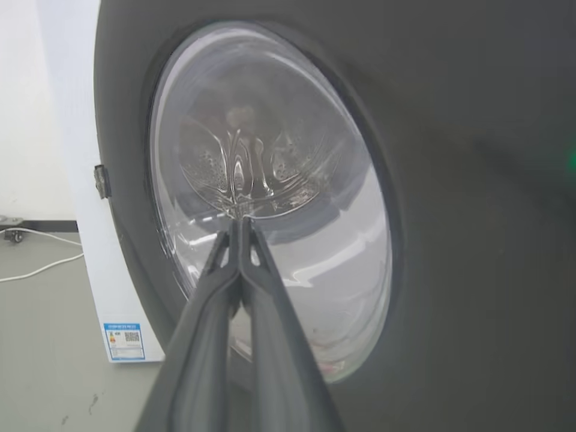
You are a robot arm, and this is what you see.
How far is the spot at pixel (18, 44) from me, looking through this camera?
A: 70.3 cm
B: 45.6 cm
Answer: A: 70.3 cm
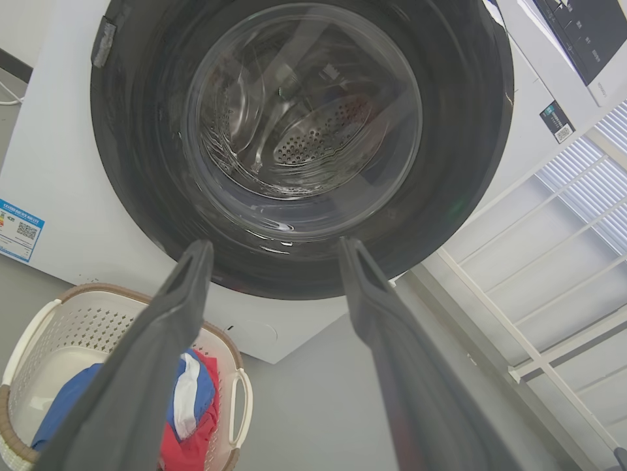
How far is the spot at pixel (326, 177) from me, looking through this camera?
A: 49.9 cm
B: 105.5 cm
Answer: A: 49.9 cm
